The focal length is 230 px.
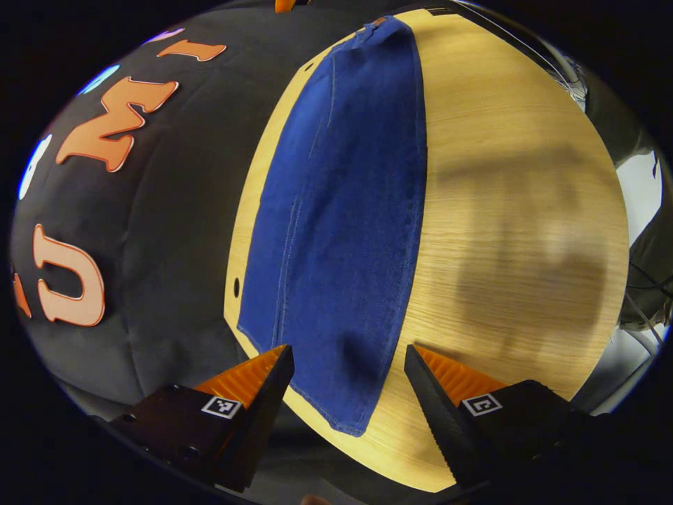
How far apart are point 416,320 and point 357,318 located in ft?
0.23

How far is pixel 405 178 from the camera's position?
0.20 metres

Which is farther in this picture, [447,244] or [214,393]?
[447,244]

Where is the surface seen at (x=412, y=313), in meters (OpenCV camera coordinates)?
(0.065, 0.059, 0.179)

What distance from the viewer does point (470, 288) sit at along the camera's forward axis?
143 mm

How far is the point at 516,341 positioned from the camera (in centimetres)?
10.7

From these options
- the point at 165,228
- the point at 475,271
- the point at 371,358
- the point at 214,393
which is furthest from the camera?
the point at 165,228

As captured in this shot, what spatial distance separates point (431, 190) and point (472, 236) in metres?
0.06

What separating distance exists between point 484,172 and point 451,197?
39 mm

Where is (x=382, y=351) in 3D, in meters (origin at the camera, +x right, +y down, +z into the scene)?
(0.044, 0.109, 0.195)

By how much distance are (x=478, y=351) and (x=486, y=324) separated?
2.5 centimetres

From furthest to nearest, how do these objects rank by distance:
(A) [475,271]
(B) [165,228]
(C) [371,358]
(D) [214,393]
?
1. (B) [165,228]
2. (C) [371,358]
3. (A) [475,271]
4. (D) [214,393]

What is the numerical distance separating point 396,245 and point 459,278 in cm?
7.0

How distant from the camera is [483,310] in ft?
0.43

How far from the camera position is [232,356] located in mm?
697

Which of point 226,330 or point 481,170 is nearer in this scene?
point 481,170

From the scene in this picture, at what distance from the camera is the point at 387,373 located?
18.6cm

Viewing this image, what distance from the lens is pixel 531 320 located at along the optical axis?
10.1 centimetres

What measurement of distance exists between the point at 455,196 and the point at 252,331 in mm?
504

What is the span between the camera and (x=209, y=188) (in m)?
0.63

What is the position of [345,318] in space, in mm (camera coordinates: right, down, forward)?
(10, 84, 242)

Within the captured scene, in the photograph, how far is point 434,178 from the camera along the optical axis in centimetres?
17.8

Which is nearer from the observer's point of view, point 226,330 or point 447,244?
point 447,244
